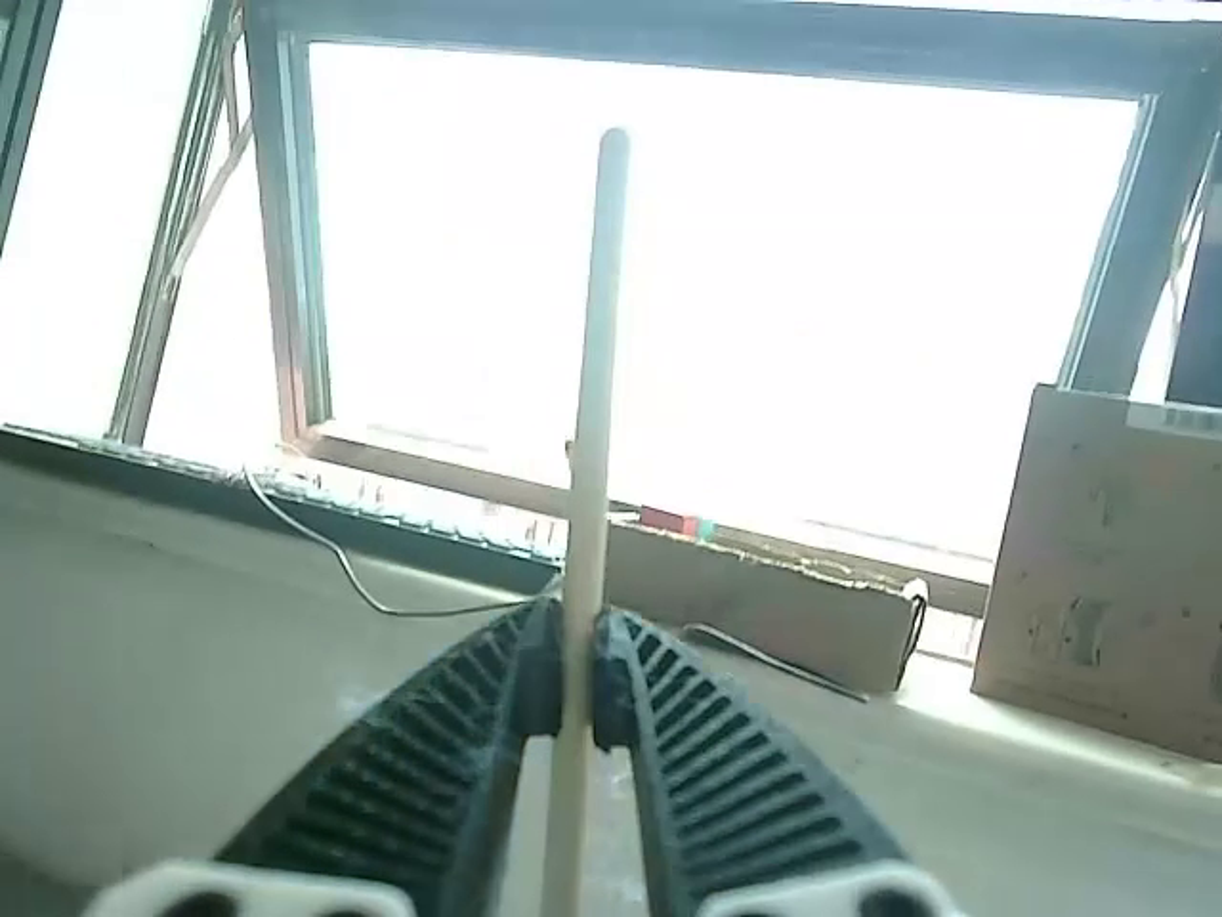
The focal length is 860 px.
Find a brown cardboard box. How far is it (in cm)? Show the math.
Pixel: (1117, 572)
Endpoints: (1096, 726), (1139, 404)
Size in pixels = √((1139 − 1096)² + (726 − 404)²) = 325 px
Physical size ≈ 17.9 cm
Distance from the camera = focal length × physical size ÷ size in pixels = 860 × 17.9 ÷ 325 = 47.4 cm
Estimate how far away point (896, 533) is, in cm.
84.5
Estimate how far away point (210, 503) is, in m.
0.543
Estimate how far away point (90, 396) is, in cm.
77.7
